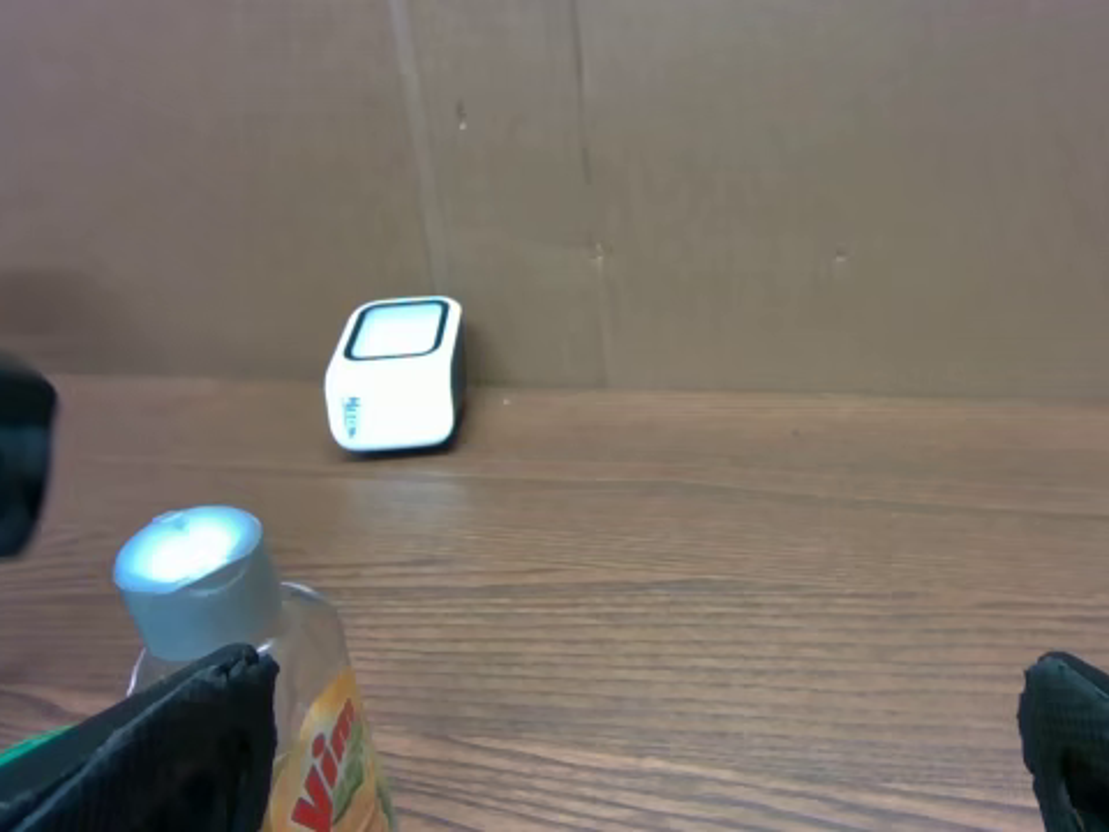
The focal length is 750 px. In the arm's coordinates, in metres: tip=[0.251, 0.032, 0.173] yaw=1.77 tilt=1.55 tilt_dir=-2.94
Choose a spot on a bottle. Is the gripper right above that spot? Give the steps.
Bottle: at (204, 592)
Spot straight below the gripper: below the picture
Gap right in the picture ≈ -0.106 m
Gap up in the picture ≈ 0.062 m
Picture right, in the arm's axes = (cos(yaw), sin(yaw)) = (cos(1.77), sin(1.77)) = (-0.198, 0.980)
Picture up, in the arm's axes = (-sin(yaw), cos(yaw)) = (-0.980, -0.198)
Move = gap right * picture right + gap up * picture up = -0.106 * (-0.198, 0.980) + 0.062 * (-0.980, -0.198) = (-0.040, -0.116) m
Goal = tip + move = (0.251, 0.032) + (-0.040, -0.116) = (0.211, -0.084) m
Distance to move = sqrt((-0.040)^2 + (-0.116)^2) = 0.123 m
Lined up (within 0.02 m)? 0.123 >= 0.02, so no
